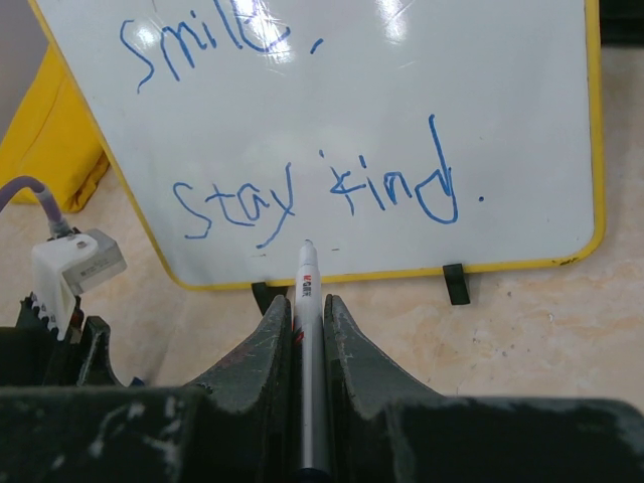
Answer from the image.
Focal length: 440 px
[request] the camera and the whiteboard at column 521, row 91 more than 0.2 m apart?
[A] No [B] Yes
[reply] B
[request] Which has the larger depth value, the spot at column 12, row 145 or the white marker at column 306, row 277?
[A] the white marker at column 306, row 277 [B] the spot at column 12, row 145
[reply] B
